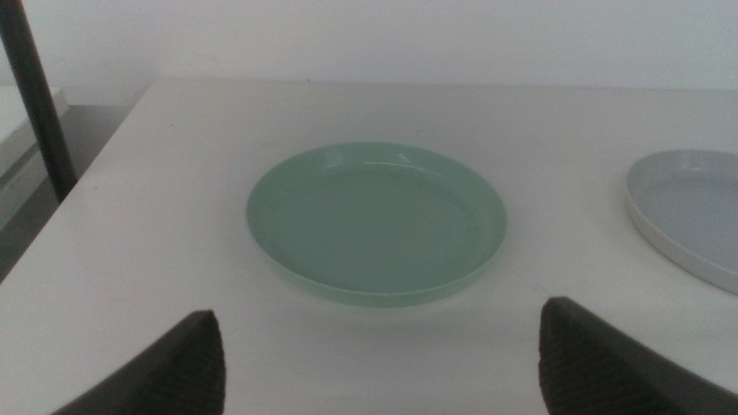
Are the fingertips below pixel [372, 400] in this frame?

no

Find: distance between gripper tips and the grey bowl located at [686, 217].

36.3 cm

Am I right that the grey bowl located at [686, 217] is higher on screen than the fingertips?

yes

